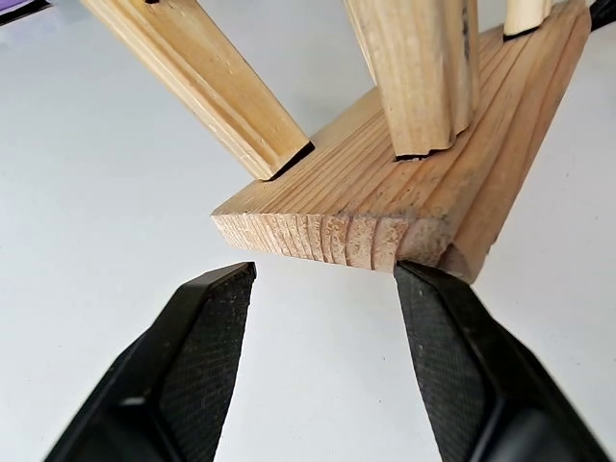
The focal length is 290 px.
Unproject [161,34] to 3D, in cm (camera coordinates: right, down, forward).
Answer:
(-7.1, -9.9, 13.4)

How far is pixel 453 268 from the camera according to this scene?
0.298 ft

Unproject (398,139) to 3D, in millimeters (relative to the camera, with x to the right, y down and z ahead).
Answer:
(30, -40, 107)

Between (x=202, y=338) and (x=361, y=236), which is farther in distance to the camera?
(x=361, y=236)

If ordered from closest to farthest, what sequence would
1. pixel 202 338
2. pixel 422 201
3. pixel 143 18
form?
pixel 202 338 → pixel 422 201 → pixel 143 18

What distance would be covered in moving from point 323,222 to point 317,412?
0.317 ft

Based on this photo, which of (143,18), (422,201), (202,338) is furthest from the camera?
(143,18)

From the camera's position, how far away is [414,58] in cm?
9.2

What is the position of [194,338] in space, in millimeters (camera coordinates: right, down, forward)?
(-25, 19, 61)

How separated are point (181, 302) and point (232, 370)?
2.7 centimetres

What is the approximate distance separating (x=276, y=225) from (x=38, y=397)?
0.520 ft

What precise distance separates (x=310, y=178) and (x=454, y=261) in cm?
7.5

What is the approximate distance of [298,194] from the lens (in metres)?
0.127

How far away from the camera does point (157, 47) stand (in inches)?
5.28

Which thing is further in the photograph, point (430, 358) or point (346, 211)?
point (346, 211)

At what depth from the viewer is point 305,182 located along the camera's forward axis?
0.447ft

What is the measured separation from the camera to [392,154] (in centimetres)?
11.9

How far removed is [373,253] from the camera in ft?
0.324

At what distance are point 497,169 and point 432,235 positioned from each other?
38 millimetres

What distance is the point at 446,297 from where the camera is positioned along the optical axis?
6.7 cm

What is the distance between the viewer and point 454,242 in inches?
3.40

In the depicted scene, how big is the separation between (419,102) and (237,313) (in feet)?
0.302

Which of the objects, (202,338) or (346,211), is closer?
(202,338)
